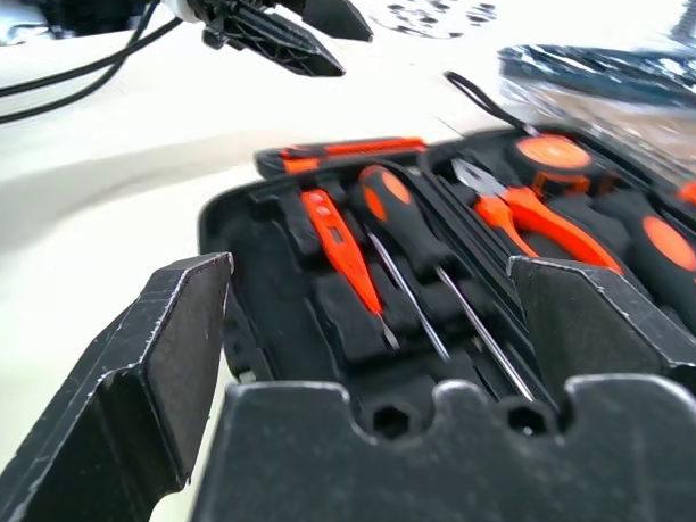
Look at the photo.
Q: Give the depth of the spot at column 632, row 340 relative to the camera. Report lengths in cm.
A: Depth: 6.4 cm.
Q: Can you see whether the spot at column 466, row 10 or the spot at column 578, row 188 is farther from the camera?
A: My answer is the spot at column 466, row 10.
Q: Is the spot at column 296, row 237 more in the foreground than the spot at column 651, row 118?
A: yes
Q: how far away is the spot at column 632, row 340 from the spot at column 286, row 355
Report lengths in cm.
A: About 17.5 cm.
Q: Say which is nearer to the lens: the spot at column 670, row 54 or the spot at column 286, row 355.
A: The spot at column 286, row 355.
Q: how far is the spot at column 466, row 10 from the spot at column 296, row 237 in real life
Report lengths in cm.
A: Estimated: 54.5 cm.
